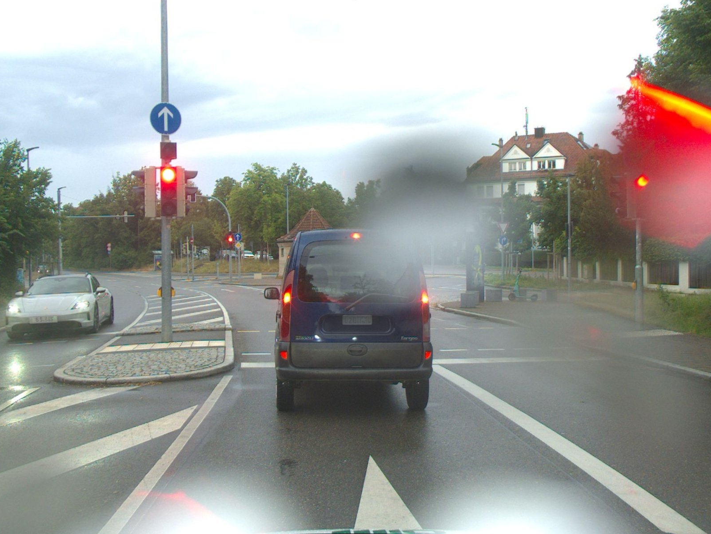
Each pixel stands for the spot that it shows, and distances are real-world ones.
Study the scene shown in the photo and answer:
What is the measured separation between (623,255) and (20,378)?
123 feet

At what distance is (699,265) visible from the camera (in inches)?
1439

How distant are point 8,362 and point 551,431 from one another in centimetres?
936

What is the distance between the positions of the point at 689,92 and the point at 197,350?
38.7ft

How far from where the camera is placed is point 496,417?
7.19 m

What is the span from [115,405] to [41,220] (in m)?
34.3

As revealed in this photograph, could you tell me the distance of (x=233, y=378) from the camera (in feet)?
31.0

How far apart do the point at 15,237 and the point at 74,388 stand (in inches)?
1292

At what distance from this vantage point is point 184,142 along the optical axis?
13.8 m

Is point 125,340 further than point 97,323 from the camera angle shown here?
No

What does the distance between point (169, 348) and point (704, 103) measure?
12972 millimetres

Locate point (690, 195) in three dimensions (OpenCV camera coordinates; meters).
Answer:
(7.22, -1.47, 15.52)

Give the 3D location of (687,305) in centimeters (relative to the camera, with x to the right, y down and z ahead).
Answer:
(862, 95, 1870)

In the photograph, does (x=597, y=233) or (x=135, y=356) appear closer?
(x=135, y=356)

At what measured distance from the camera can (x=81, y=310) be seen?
16.5m

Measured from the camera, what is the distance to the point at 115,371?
9.73m

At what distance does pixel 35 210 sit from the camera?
37.6 meters

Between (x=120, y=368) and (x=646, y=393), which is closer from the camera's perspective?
(x=646, y=393)

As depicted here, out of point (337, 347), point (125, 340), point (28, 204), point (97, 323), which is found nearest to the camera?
point (337, 347)

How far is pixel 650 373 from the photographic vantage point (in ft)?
33.0

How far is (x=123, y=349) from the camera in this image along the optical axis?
42.3 feet

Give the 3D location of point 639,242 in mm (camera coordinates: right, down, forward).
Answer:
(15729, -1270, 39847)

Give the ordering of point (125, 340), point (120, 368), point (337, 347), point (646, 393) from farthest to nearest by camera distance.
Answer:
point (125, 340), point (120, 368), point (646, 393), point (337, 347)
